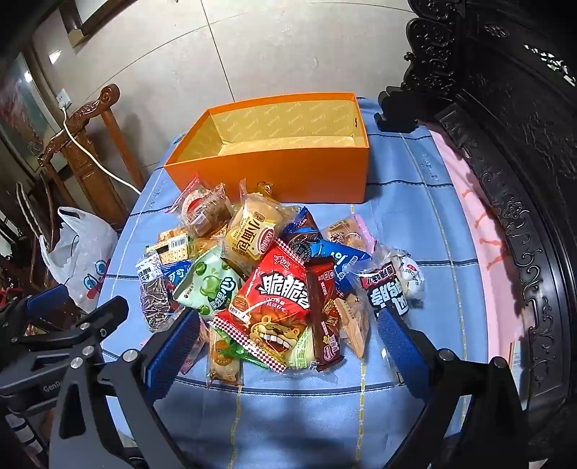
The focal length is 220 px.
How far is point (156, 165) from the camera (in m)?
0.685
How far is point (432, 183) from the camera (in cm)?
36.4
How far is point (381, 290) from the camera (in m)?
0.219
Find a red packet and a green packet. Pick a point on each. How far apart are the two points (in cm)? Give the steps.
Red packet: at (267, 313), depth ≈ 21.9 cm
Green packet: at (209, 287), depth ≈ 26.0 cm
Gap in the image plane ≈ 7.8 cm
Depth gap = 26.0 − 21.9 = 4.1 cm
Total distance = √(gap in the image plane² + depth gap²) = √(7.8² + 4.1²) = 8.8 cm
